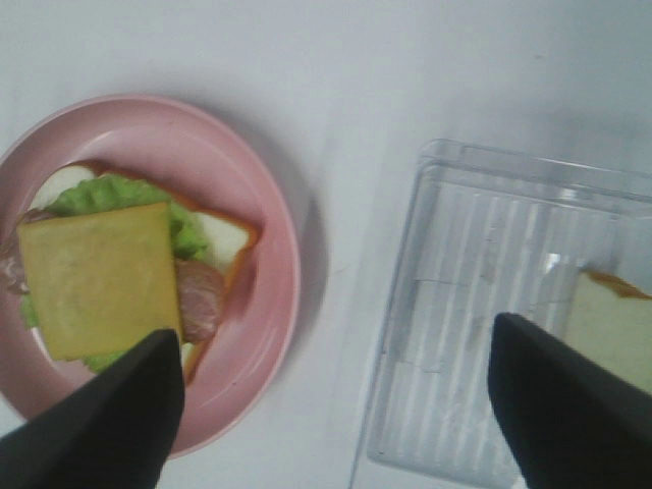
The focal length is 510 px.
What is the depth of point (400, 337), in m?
0.306
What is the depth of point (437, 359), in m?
0.304
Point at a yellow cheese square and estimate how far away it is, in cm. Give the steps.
Pixel: (100, 275)
Edges: (32, 293), (174, 272)
Apparent size = sqrt((174 - 32)^2 + (293 - 272)^2) = 144 px
Actual size: about 8.7 cm
Depth = focal length * actual size / apparent size = 510 * 8.7 / 144 = 30.8 cm
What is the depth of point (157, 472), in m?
0.105
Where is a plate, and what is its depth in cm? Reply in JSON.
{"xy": [159, 138], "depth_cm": 31.0}
